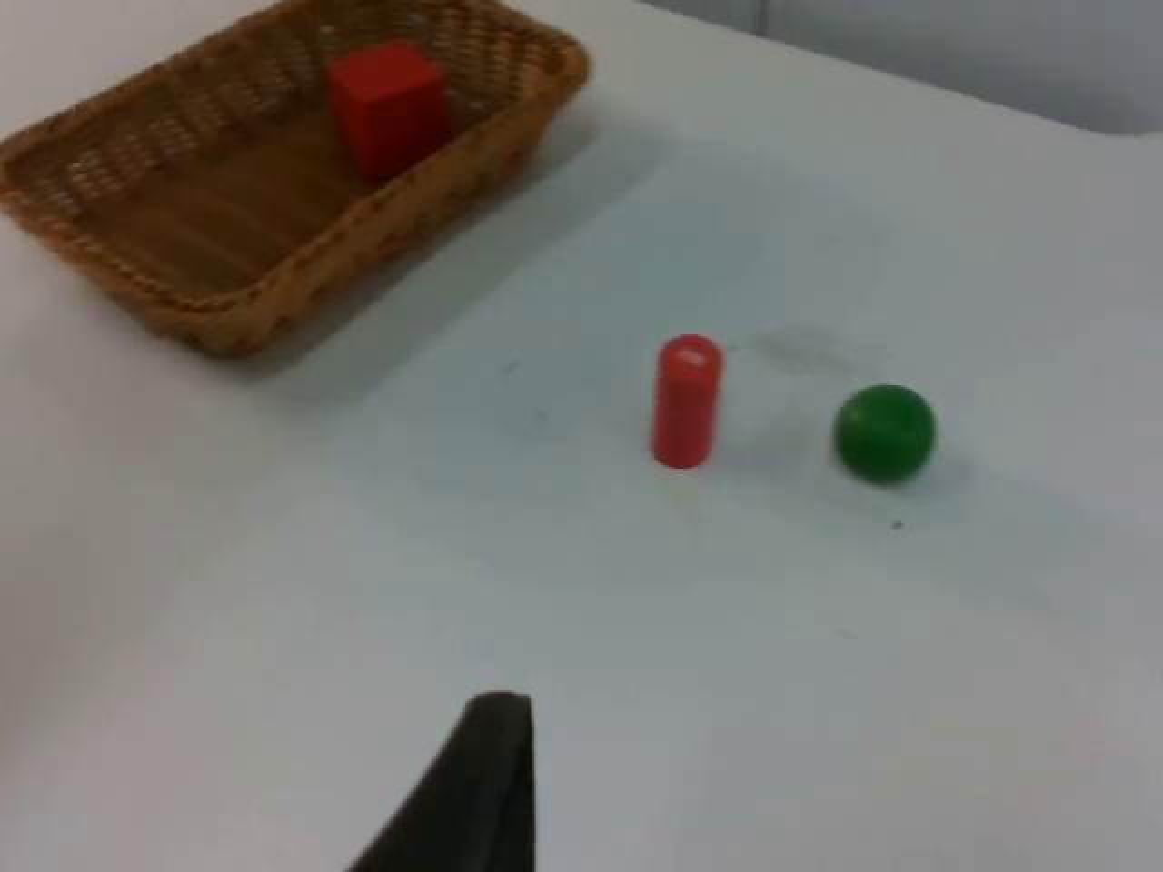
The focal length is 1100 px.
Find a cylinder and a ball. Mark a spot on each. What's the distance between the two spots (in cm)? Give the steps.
Cylinder: at (685, 402), depth ≈ 47.5 cm
Ball: at (884, 435), depth ≈ 48.0 cm
Offset in the image plane ≈ 8.7 cm
Depth offset = 48.0 - 47.5 = 0.5 cm
Total distance = sqrt(offset in the image plane^2 + depth offset^2) = sqrt(8.7^2 + 0.5^2) = 8.7 cm
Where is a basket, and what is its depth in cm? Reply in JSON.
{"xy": [218, 327], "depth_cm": 49.8}
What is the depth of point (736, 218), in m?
0.63
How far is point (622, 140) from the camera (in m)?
0.68
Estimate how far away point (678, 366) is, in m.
0.47
